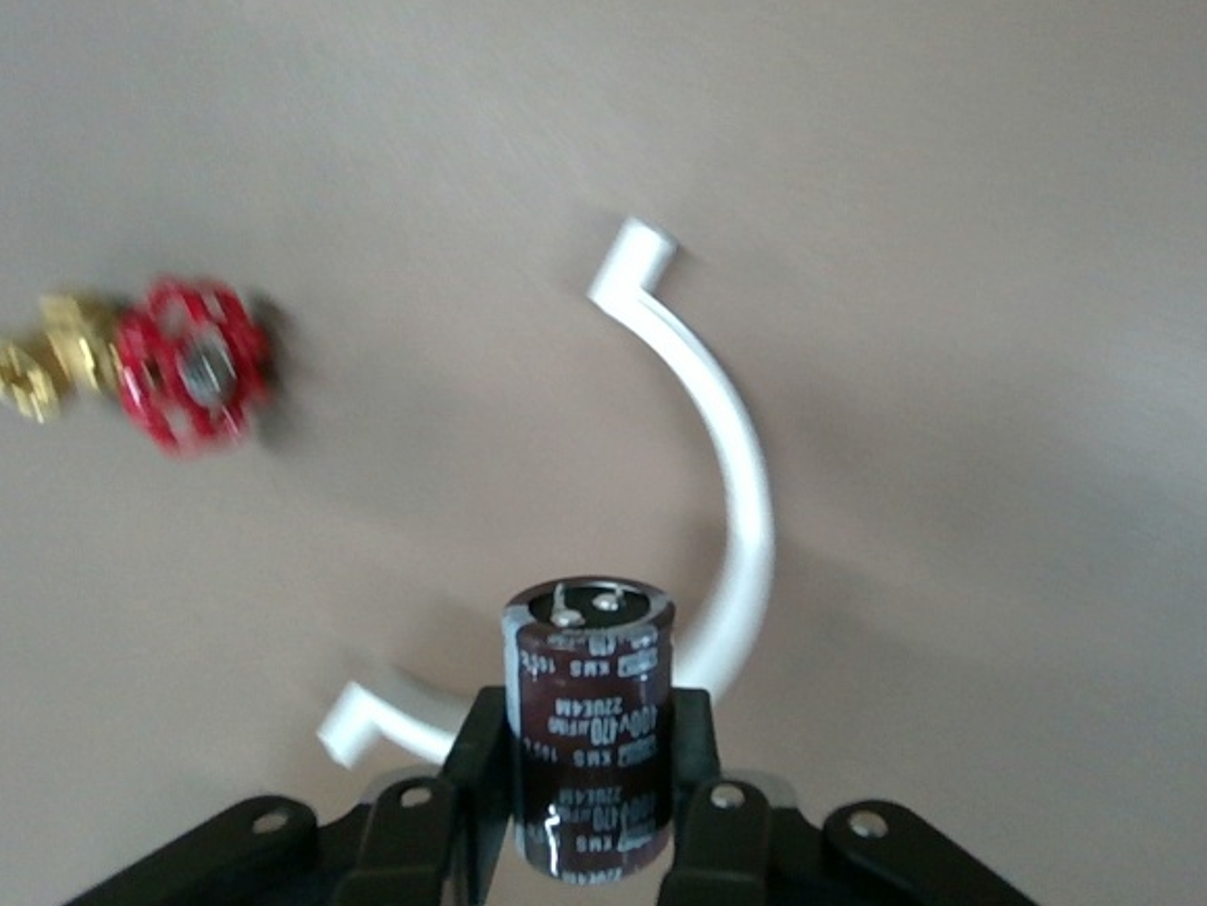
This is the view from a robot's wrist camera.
Q: Rotate this picture by 180°. Which side is the red valve handle on relative to the electrolytic capacitor, right or left?
A: Right
Q: Does the electrolytic capacitor fail to be farther from the camera than the red valve handle?
A: Yes
Q: Ignoring the half of the frame that the red valve handle is in, which half remains to look at, left or right?
A: Right
Q: In a Cartesian frame with y pointing up over the image, would subtracting the y of the red valve handle from the y of the electrolytic capacitor give a positive or negative number?
A: Negative
Q: Suppose a depth-based mist overlay is applied to the picture. Which of the electrolytic capacitor or the red valve handle would be hidden more by the mist?
A: The red valve handle
